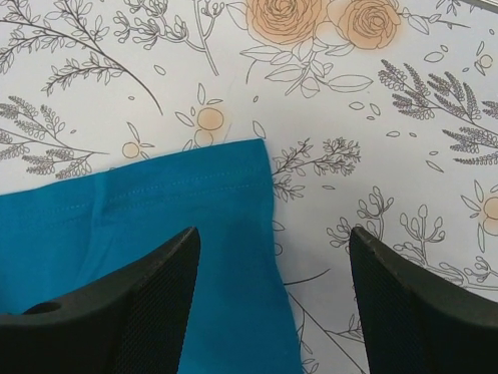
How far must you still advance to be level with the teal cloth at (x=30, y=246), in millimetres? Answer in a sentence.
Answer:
The approach depth from the fingertips to the teal cloth at (x=30, y=246) is about 19 mm.
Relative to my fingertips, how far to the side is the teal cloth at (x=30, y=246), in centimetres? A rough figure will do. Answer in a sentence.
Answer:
The sideways correction needed to align the end effector with the teal cloth at (x=30, y=246) is 12 cm to the left.
